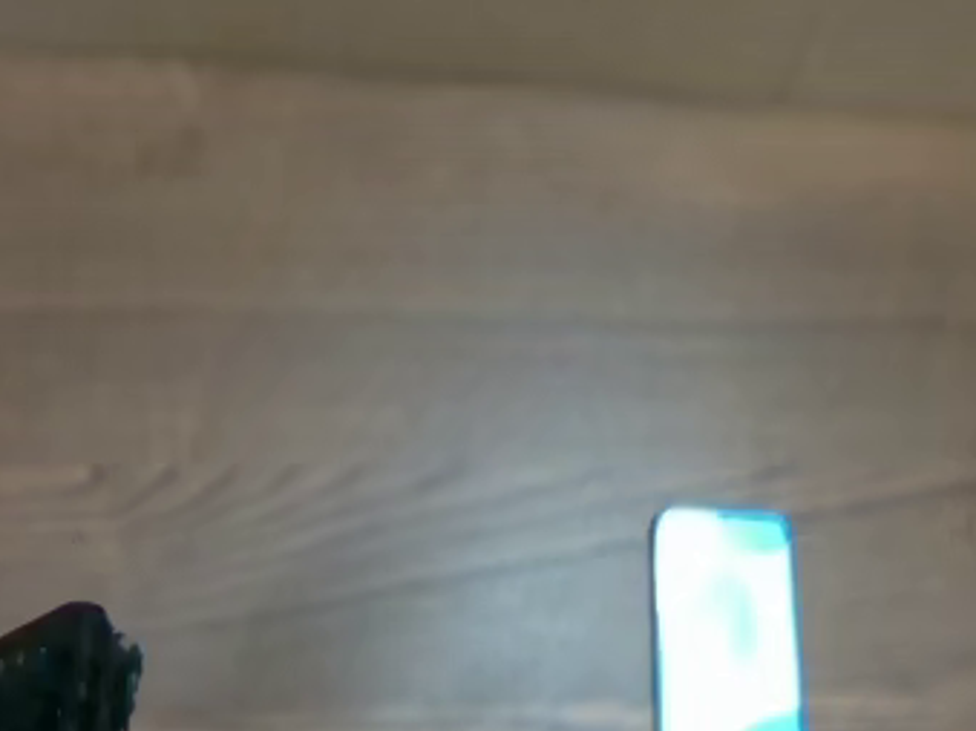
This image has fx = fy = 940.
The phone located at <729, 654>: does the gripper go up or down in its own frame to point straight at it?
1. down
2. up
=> 1
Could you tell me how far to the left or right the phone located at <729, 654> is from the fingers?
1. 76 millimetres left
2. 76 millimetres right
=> 2
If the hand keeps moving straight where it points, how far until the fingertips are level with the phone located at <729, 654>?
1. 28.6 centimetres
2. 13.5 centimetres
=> 1
